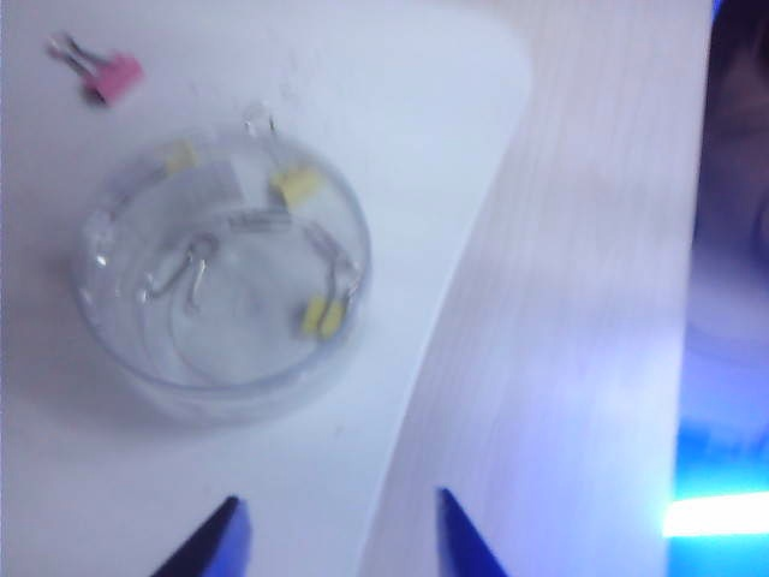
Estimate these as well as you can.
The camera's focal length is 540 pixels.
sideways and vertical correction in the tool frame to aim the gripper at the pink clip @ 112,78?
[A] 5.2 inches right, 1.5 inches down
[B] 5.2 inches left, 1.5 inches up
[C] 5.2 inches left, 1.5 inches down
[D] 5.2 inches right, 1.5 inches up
B
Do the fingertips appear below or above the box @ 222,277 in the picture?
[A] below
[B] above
A
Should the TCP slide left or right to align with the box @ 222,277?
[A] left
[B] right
A
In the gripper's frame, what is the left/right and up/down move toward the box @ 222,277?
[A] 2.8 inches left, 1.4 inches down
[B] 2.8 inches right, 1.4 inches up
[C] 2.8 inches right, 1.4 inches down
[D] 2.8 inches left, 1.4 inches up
A
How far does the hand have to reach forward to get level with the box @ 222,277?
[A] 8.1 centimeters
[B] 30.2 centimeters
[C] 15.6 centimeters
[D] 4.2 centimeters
C
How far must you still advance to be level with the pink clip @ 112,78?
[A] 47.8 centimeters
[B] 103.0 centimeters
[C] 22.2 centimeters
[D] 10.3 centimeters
C
